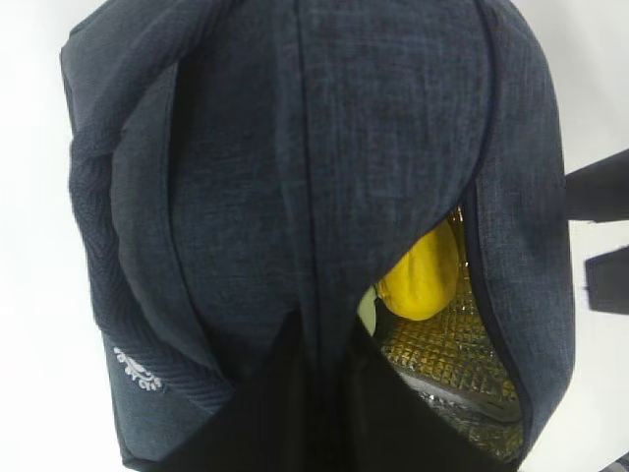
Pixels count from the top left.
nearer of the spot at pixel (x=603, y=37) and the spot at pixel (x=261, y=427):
the spot at pixel (x=261, y=427)
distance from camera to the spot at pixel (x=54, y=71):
23.5 centimeters
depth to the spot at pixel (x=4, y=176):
23.1 centimeters
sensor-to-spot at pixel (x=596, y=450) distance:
31.0 centimeters
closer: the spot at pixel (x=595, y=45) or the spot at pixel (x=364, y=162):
the spot at pixel (x=364, y=162)
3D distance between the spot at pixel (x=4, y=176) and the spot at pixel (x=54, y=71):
5.6 centimeters
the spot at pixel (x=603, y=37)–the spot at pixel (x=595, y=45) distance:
0.7 centimeters
